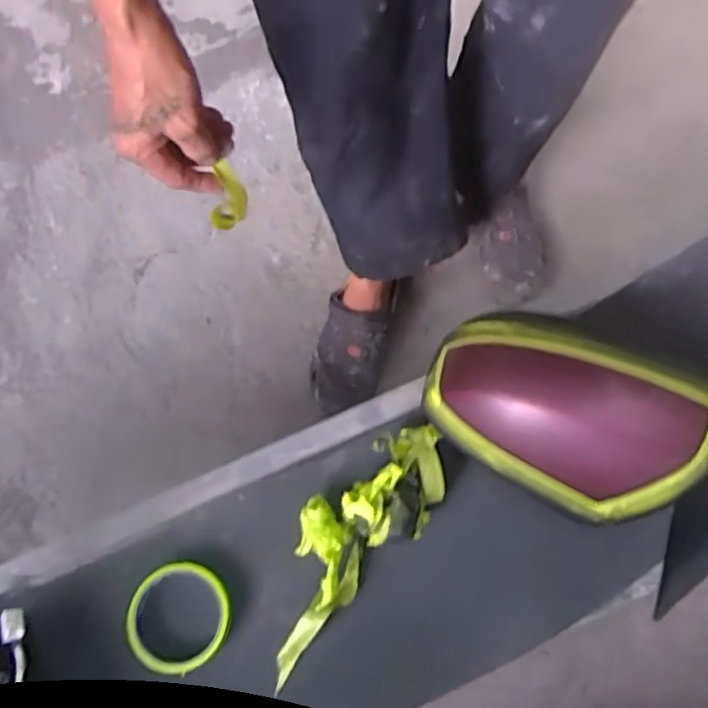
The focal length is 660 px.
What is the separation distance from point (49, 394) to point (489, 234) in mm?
726

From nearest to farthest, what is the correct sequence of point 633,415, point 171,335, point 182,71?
point 182,71, point 633,415, point 171,335

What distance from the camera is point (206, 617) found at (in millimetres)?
593

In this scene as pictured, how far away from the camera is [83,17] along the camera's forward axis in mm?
1281

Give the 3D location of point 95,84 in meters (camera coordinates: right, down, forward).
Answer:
(-0.480, -0.501, 1.231)

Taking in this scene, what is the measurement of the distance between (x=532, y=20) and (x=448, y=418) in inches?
14.36

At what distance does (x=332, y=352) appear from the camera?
0.97 m

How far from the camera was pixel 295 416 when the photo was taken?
3.146 ft

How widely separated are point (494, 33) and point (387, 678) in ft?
2.09

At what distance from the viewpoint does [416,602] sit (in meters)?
0.64

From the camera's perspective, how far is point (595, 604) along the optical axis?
0.60 m

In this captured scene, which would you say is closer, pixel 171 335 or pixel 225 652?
pixel 225 652

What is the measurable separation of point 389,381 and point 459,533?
33.4 centimetres

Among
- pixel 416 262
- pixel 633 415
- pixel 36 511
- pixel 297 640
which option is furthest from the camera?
pixel 36 511

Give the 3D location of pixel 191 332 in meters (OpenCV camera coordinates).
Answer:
(-0.260, -0.034, 1.060)

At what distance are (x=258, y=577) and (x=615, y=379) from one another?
39.8 centimetres

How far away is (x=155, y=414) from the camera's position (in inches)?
39.54

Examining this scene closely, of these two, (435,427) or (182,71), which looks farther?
(435,427)

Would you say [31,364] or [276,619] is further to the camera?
[31,364]

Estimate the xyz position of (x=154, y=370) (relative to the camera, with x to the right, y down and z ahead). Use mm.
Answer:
(-312, 25, 1037)

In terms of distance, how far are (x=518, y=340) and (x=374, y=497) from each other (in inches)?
7.29

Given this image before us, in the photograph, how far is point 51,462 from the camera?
967mm

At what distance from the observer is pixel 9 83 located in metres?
1.26
